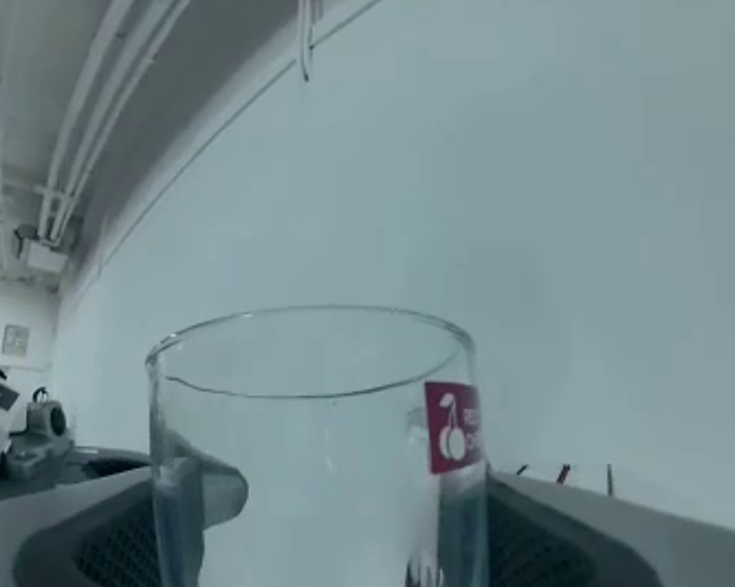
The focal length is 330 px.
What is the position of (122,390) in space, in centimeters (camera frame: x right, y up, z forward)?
(-115.7, -45.8, 129.5)

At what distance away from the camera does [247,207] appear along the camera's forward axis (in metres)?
0.886

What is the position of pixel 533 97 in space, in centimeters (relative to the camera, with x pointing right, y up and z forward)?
(26.5, 30.5, 46.6)

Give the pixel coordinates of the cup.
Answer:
(320, 570)

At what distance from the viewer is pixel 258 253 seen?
0.799 metres

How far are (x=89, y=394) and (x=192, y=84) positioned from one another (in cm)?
216.9

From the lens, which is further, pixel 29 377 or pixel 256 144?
pixel 29 377

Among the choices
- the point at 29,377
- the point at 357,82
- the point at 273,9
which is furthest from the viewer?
the point at 29,377

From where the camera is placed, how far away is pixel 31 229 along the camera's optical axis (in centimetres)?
280.1

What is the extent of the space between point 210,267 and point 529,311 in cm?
87.2

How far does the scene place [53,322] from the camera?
407.1 cm

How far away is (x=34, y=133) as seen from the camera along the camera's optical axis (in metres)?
2.059

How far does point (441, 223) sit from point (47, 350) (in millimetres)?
6273

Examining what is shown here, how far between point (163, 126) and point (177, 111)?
222 millimetres

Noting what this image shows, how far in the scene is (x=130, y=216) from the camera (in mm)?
1798

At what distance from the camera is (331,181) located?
2.288ft

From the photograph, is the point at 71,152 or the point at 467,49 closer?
the point at 467,49

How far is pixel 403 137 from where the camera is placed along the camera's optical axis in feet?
1.983
